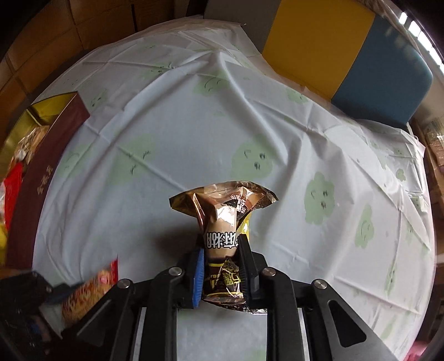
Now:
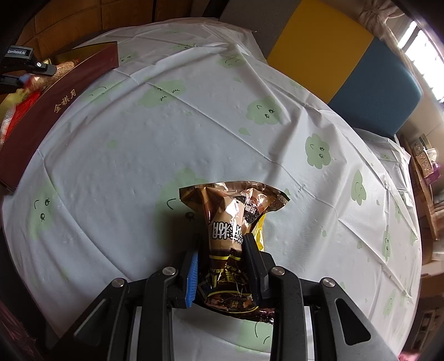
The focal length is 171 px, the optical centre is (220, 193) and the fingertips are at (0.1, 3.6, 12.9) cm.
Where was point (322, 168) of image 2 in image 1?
[322, 222]
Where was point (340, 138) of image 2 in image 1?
[348, 168]
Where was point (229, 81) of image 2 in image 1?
[209, 119]
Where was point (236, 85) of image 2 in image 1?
[218, 123]
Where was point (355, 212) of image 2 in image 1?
[358, 260]
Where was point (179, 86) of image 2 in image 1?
[149, 146]
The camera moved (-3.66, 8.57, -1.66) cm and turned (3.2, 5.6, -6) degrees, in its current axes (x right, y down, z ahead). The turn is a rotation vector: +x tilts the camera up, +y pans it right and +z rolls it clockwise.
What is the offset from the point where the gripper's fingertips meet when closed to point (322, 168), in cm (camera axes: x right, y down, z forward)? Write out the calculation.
Same point in image 1: (322, 222)
Lens distortion: too large to triangulate
Estimated depth ≈ 19.0 cm
Right of the camera ≈ 13.0 cm
Down from the camera ≈ -3.3 cm
Offset = (right, down, depth) - fingertips = (13.0, -3.3, 19.0) - (0.1, 3.6, 12.9) = (12.9, -6.9, 6.1) cm
Would closing now pinch that exact spot? no
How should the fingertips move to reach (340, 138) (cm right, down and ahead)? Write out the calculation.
Same point in image 1: (348, 168)
Lens distortion: too large to triangulate
Estimated depth ≈ 22.7 cm
Right of the camera ≈ 20.3 cm
Down from the camera ≈ -9.4 cm
Offset = (right, down, depth) - fingertips = (20.3, -9.4, 22.7) - (0.1, 3.6, 12.9) = (20.2, -13.0, 9.8) cm
Would closing now pinch that exact spot? no
